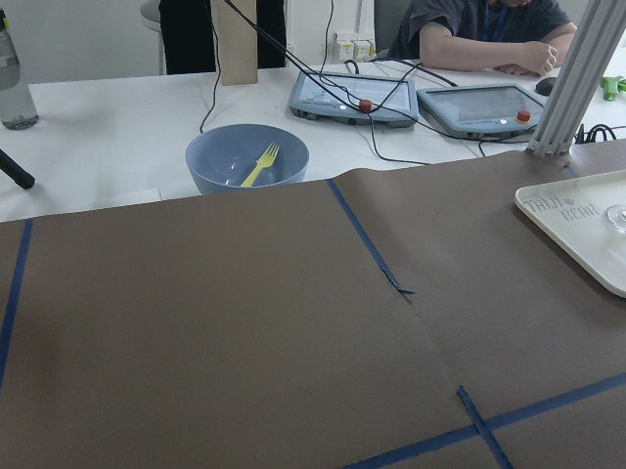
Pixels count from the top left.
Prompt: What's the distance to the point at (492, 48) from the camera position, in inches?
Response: 50

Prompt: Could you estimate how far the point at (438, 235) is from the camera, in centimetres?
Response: 59

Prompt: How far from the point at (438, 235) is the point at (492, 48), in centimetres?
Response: 93

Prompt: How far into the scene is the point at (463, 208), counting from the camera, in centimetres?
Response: 64

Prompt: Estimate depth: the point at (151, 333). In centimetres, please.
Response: 45

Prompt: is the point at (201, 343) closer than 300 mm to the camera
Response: No

